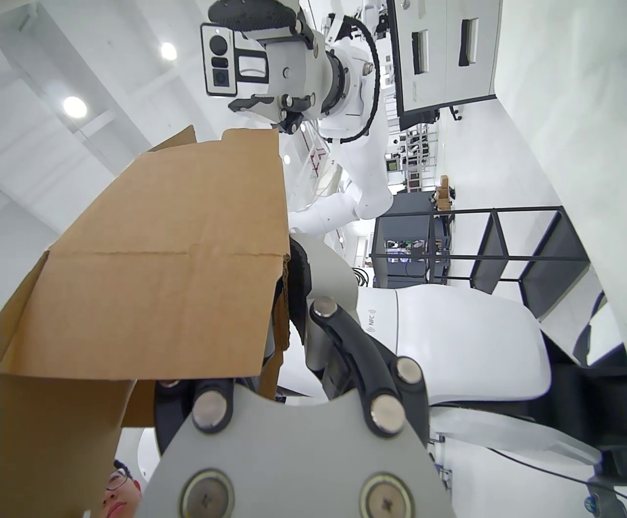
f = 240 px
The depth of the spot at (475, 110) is 304.9 centimetres.
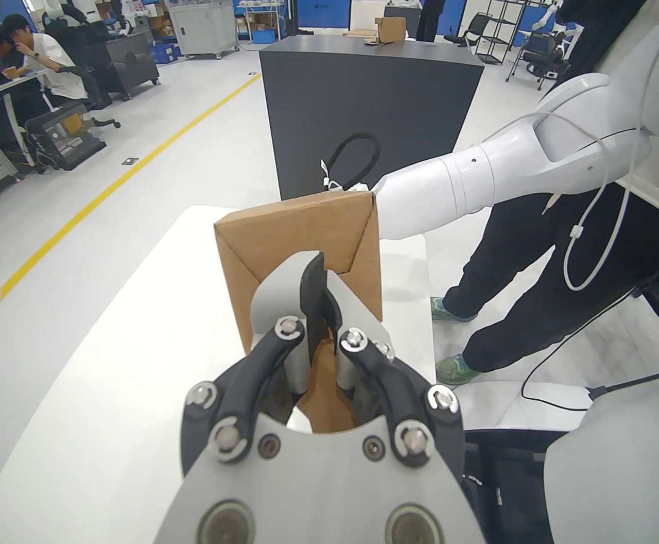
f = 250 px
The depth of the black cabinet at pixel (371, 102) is 83.2 centimetres.
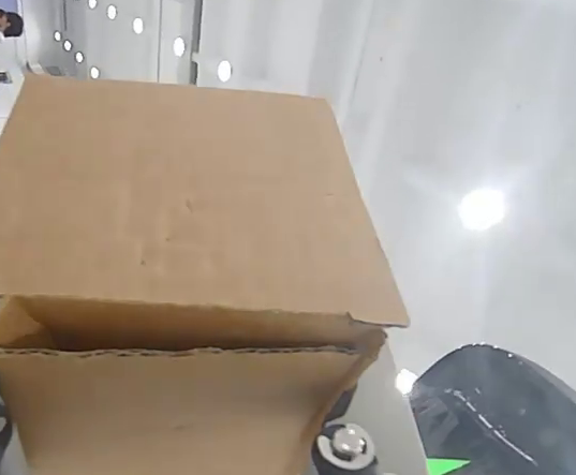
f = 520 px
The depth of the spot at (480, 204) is 424.1 centimetres.
